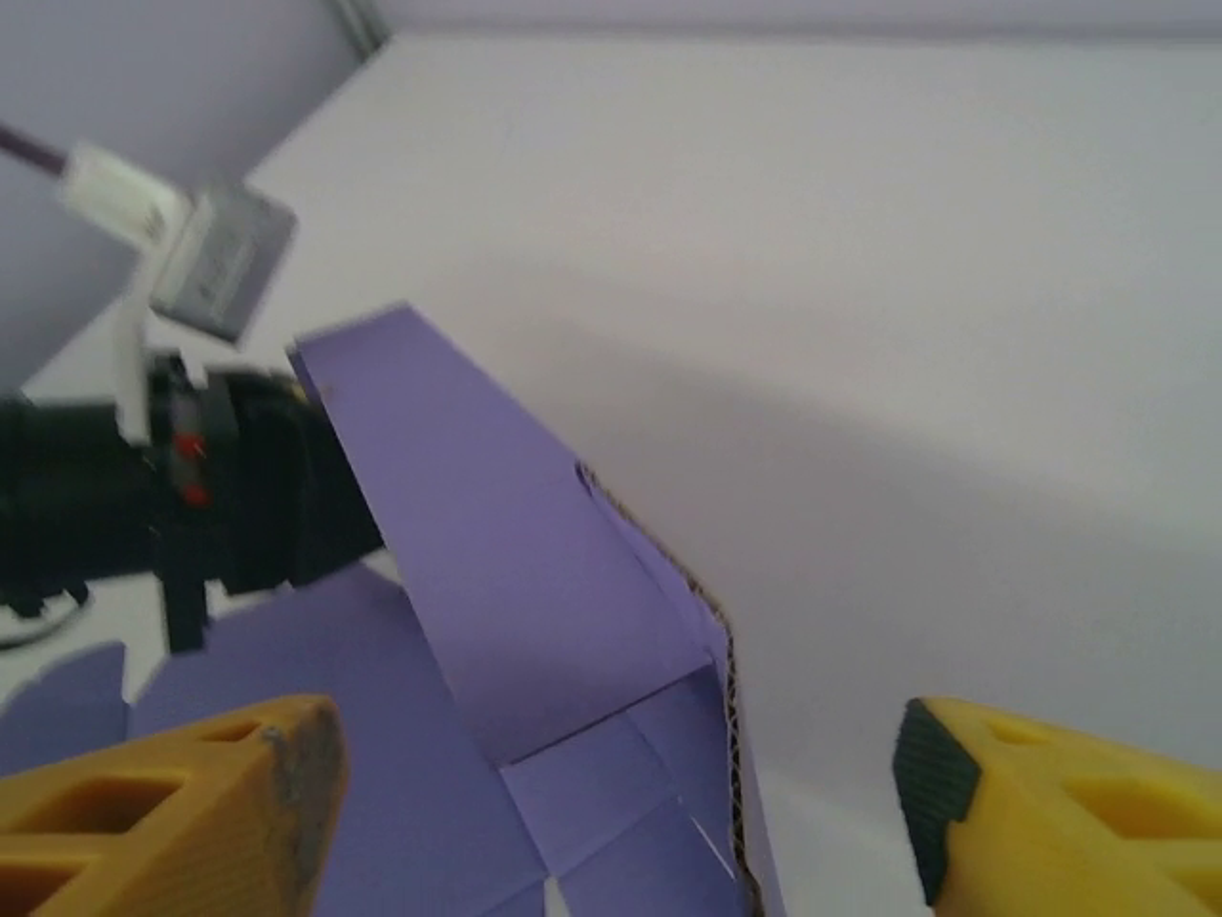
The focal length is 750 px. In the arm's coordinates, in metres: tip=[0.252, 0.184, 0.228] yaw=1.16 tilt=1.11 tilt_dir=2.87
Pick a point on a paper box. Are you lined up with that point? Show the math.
Paper box: at (537, 696)
Where the gripper would land if lowered straight down: (792, 906)
Offset right in the picture ≈ -0.028 m
Offset up in the picture ≈ 0.021 m
Picture right, in the arm's axes = (cos(yaw), sin(yaw)) = (cos(1.16), sin(1.16)) = (0.399, 0.917)
Picture up, in the arm's axes = (-sin(yaw), cos(yaw)) = (-0.917, 0.399)
Move = offset right × picture right + offset up × picture up = -0.028 × (0.399, 0.917) + 0.021 × (-0.917, 0.399) = (-0.030, -0.017) m
New position = tip + move = (0.252, 0.184) + (-0.030, -0.017) = (0.222, 0.167) m
Length of the move = √((-0.030)² + (-0.017)²) = 0.034 m
Lined up (within 0.02 m)? 0.034 ≥ 0.02, so no
